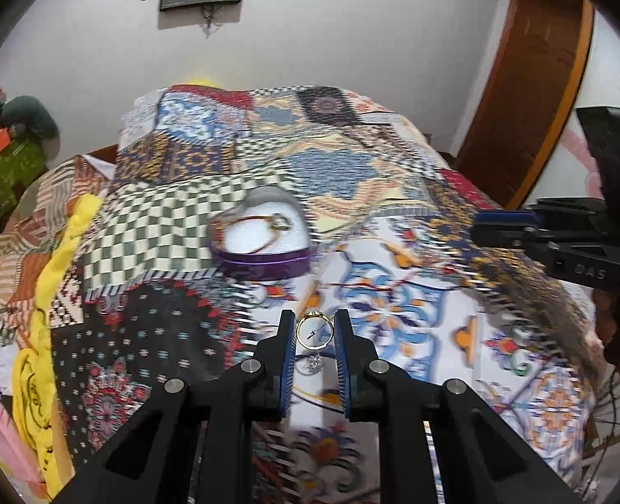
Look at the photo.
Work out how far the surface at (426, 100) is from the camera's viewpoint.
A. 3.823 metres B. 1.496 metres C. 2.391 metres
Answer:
B
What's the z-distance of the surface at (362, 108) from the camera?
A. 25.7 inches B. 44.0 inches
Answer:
A
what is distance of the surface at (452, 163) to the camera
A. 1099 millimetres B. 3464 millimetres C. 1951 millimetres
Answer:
C
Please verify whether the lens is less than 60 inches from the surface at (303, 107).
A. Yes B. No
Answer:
A
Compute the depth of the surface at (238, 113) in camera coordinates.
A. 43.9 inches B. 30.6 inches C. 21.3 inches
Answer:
C
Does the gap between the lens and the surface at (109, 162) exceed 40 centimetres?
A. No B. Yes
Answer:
B
